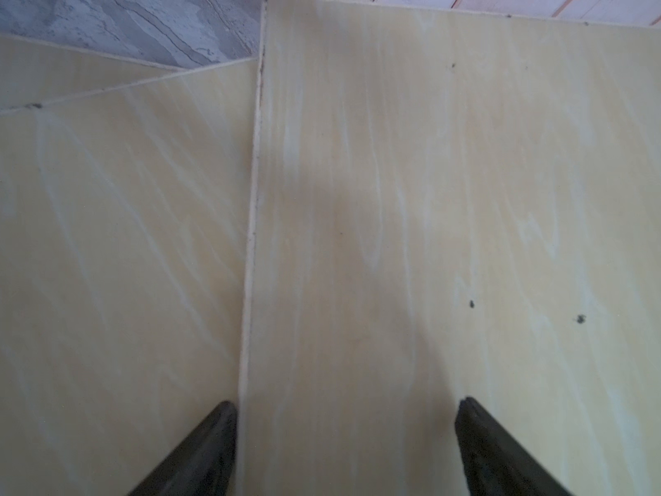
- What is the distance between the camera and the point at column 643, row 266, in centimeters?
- Looks like 11.2 centimeters.
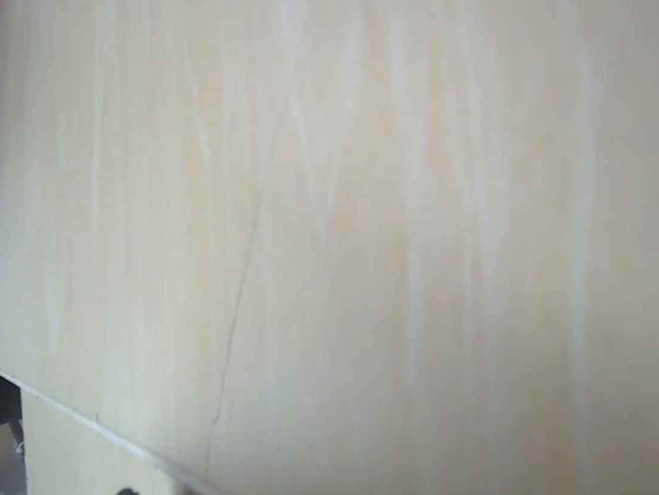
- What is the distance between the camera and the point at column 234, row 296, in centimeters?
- Looks like 7.9 centimeters.
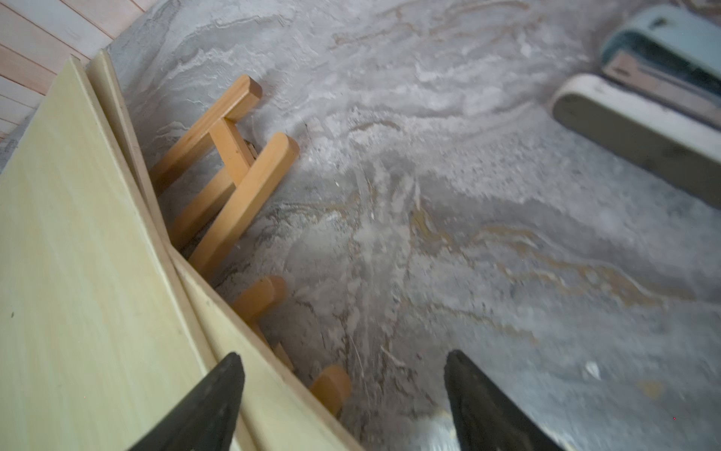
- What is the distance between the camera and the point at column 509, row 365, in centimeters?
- Looks like 14.1 centimeters.
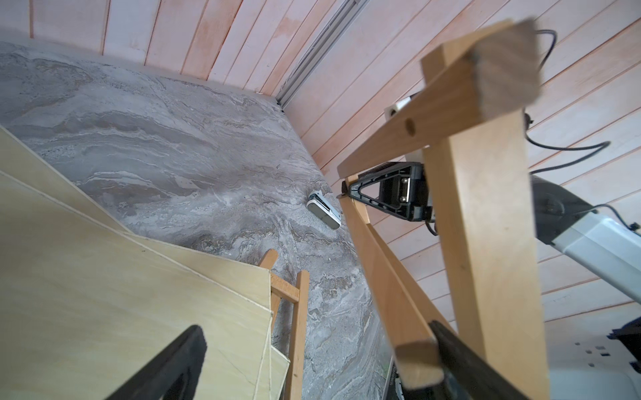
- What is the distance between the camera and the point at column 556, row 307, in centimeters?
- Looks like 55.1 centimeters.
